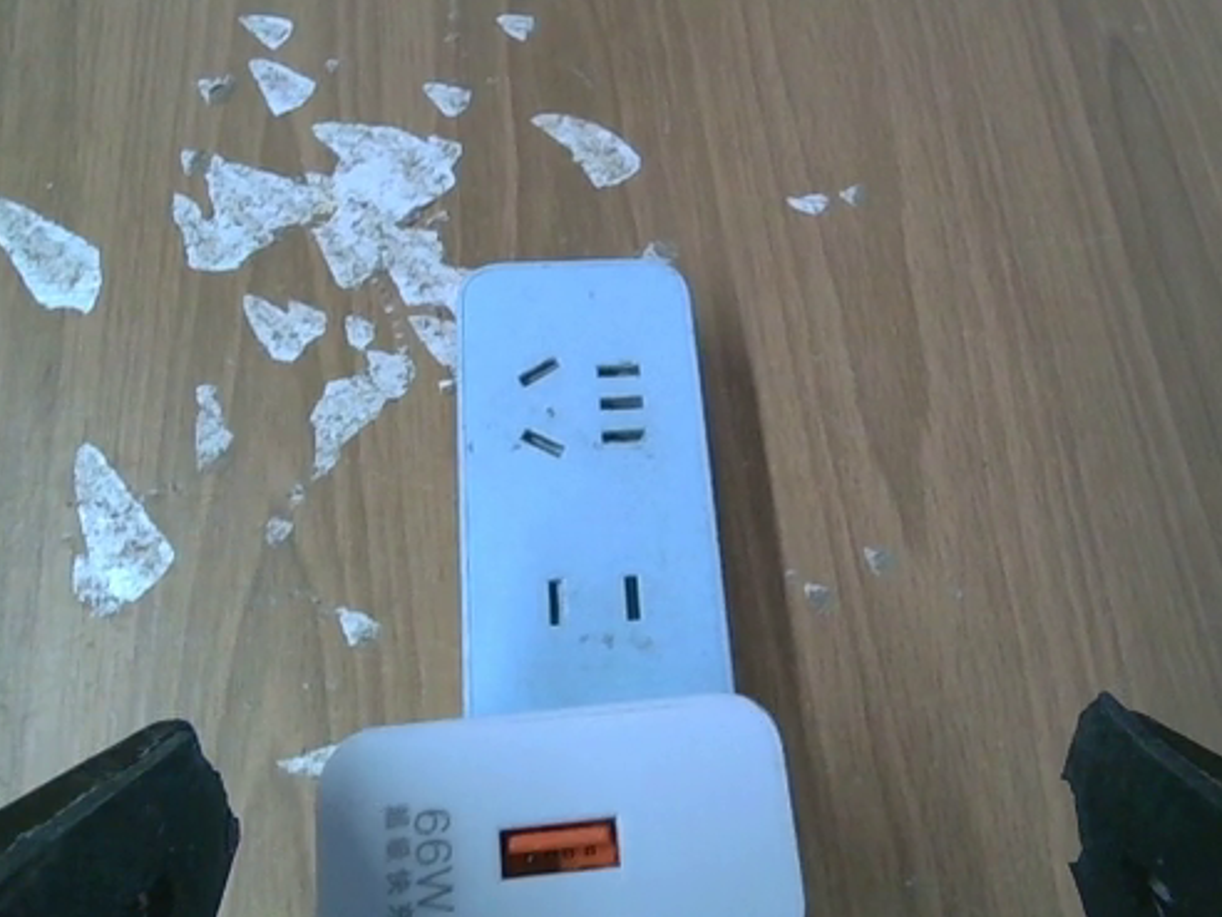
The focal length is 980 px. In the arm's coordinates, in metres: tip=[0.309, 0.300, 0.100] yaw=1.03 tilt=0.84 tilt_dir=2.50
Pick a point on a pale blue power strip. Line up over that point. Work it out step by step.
Pale blue power strip: pixel (587, 520)
Going straight down, the gripper lands at: (640, 777)
Gap right in the picture ~ -0.004 m
Gap up in the picture ~ 0.043 m
Picture right, in the arm's axes = (cos(yaw), sin(yaw)) = (cos(1.03), sin(1.03)) = (0.515, 0.857)
Picture up, in the arm's axes = (-sin(yaw), cos(yaw)) = (-0.857, 0.515)
Move = gap right * picture right + gap up * picture up = -0.004 * (0.515, 0.857) + 0.043 * (-0.857, 0.515) = (-0.039, 0.019) m
Target = tip + move = (0.309, 0.300) + (-0.039, 0.019) = (0.270, 0.319) m
Length of the move = sqrt((-0.039)**2 + 0.019**2) = 0.043 m
Lined up before the move (within 0.02 m)? 0.043 >= 0.02, so no
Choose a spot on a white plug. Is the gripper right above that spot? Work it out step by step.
White plug: pixel (577, 851)
Going straight down, the gripper lands at: (640, 777)
Gap right in the picture ~ -0.007 m
Gap up in the picture ~ -0.008 m
Picture right, in the arm's axes = (cos(yaw), sin(yaw)) = (cos(1.03), sin(1.03)) = (0.515, 0.857)
Picture up, in the arm's axes = (-sin(yaw), cos(yaw)) = (-0.857, 0.515)
Move = gap right * picture right + gap up * picture up = -0.007 * (0.515, 0.857) + (-0.008) * (-0.857, 0.515) = (0.003, -0.010) m
Target = tip + move = (0.309, 0.300) + (0.003, -0.010) = (0.312, 0.290) m
Length of the move = sqrt(0.003**2 + (-0.010)**2) = 0.010 m
Lined up (within 0.02 m)? 0.010 < 0.02, so yes
